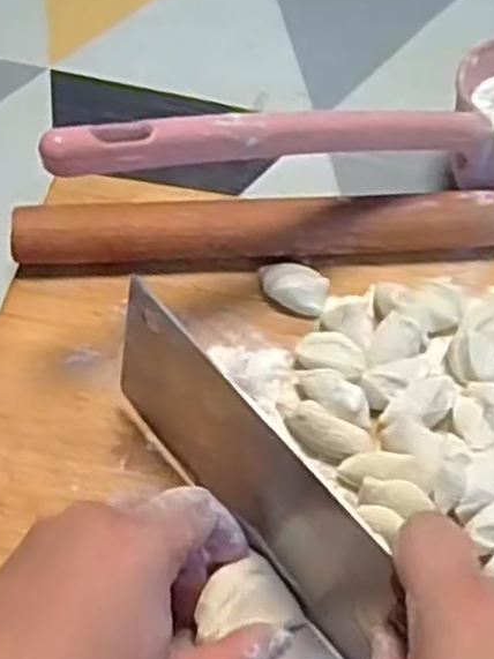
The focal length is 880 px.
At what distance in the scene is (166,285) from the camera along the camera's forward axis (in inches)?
18.12

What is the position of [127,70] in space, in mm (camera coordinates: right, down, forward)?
(-82, -177, 601)

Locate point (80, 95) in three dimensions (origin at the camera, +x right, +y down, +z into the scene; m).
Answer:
(-0.112, -0.157, 0.587)

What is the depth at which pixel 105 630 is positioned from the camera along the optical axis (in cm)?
28.8

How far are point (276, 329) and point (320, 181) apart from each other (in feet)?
0.47

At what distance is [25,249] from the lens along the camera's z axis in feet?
1.47

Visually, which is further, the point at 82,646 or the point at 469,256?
the point at 469,256

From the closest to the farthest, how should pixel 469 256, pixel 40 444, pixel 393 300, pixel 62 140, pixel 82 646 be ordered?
pixel 82 646 → pixel 62 140 → pixel 40 444 → pixel 393 300 → pixel 469 256

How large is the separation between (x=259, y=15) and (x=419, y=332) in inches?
12.54

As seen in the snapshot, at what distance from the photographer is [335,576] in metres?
0.37

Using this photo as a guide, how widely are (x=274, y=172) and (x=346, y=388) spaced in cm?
19.0

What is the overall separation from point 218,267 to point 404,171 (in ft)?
0.55

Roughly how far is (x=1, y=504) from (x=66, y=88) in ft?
1.03

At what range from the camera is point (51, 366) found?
1.409ft

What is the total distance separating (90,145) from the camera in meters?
0.36

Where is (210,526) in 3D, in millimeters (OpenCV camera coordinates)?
(-14, 74, 330)

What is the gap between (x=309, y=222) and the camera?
0.47 m

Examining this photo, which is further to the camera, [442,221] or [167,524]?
[442,221]

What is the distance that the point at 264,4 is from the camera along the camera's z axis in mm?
659

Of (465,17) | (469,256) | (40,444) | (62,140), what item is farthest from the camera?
(465,17)

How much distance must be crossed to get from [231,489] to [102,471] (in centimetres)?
6.6

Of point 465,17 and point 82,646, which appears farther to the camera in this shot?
point 465,17

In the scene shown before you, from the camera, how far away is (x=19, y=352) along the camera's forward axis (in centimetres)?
43.2
